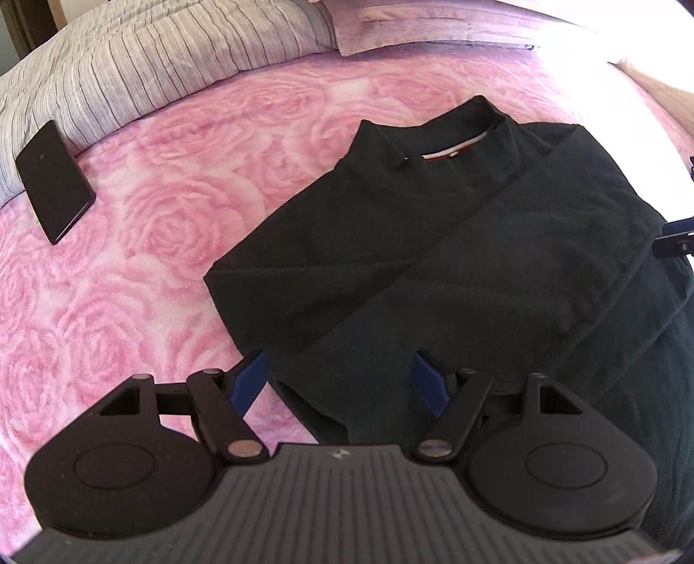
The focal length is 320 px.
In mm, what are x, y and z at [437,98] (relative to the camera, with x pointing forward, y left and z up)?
(335, -115, 220)

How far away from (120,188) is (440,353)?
0.325 metres

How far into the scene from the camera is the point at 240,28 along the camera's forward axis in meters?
0.298

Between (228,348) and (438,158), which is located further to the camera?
(438,158)

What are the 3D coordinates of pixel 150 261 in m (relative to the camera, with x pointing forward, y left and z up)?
(0.225, 0.153, 0.015)

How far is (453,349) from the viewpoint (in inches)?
7.49

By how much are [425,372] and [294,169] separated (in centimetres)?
21.2

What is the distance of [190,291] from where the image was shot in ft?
0.705

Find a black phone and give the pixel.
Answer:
(54, 187)

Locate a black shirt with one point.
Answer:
(456, 243)

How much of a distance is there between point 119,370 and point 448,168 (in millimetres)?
313

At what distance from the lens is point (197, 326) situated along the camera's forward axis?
0.203 meters

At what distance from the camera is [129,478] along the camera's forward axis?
4.4cm

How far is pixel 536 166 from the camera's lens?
0.908ft

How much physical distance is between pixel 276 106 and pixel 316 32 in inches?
5.90

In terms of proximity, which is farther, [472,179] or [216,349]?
[472,179]

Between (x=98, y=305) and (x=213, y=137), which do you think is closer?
(x=98, y=305)

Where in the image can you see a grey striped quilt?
[152,57]

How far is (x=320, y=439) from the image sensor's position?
0.524 ft

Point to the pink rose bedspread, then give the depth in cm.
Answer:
(174, 195), 25.5 cm

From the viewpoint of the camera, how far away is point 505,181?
26.4cm
